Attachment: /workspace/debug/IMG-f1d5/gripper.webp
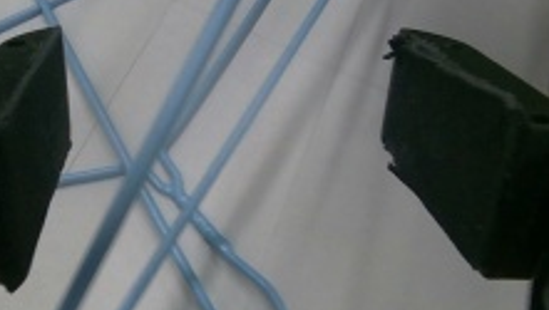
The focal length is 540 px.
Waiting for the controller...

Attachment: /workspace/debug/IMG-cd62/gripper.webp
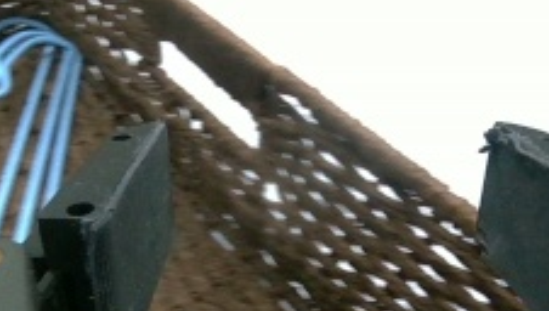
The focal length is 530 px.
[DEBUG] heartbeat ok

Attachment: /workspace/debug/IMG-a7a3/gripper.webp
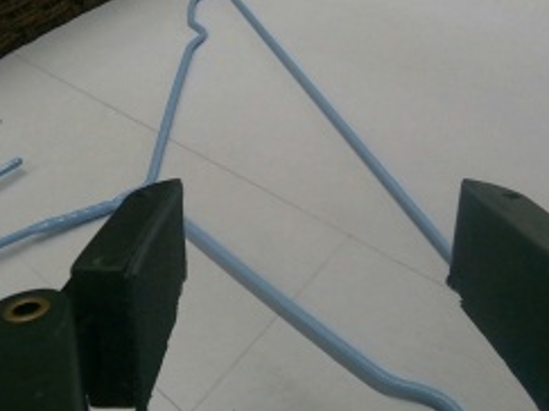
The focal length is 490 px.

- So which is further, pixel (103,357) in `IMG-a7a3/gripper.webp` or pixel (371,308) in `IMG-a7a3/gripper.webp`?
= pixel (371,308) in `IMG-a7a3/gripper.webp`
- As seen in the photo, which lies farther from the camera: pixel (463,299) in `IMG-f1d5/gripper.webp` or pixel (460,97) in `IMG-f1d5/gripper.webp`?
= pixel (463,299) in `IMG-f1d5/gripper.webp`
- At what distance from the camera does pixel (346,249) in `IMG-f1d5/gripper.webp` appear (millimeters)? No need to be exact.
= 240
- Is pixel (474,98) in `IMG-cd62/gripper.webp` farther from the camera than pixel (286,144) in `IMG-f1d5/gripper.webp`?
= yes
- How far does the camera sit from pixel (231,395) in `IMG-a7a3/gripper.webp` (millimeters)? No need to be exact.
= 165
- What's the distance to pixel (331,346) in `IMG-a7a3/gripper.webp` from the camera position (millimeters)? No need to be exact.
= 172
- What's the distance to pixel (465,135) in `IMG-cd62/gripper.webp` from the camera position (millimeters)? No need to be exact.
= 370
